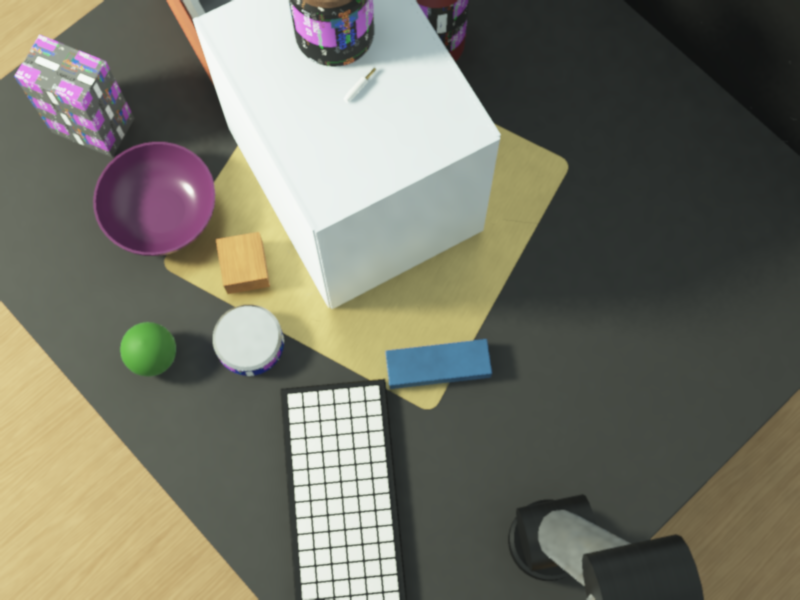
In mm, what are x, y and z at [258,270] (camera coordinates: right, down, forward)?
(-177, -37, 1429)

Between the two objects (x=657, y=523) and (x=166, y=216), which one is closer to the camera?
(x=657, y=523)

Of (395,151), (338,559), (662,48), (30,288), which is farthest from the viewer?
(662,48)

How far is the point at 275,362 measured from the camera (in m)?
1.421

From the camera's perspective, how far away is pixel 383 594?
52.45 inches

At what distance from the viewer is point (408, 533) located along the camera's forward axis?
1.368m

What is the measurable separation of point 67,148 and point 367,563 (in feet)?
2.216

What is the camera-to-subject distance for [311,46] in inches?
47.68

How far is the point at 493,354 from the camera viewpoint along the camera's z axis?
56.43 inches

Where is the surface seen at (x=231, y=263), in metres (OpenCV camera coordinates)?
(-0.211, -0.046, 1.432)

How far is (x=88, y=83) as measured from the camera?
137.7 cm

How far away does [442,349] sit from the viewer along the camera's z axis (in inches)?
55.55

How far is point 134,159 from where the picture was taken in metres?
1.480

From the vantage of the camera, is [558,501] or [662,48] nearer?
[558,501]

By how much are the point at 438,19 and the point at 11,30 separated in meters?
1.263

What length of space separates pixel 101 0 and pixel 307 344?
125.3 centimetres

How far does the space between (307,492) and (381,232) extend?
32.7 cm
